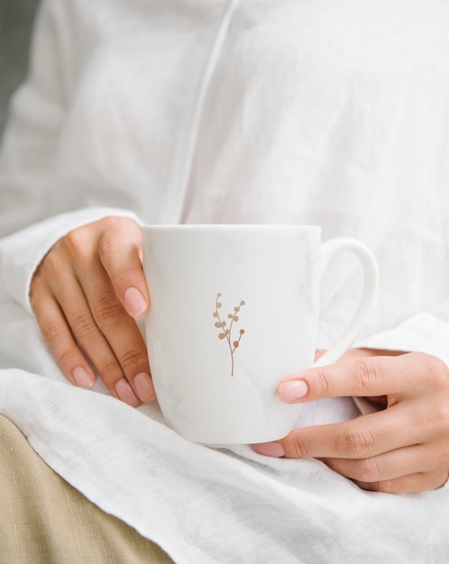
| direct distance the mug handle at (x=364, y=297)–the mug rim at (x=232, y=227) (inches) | 3.6 |
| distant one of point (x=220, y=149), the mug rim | point (x=220, y=149) |
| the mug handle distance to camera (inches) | 18.7 |
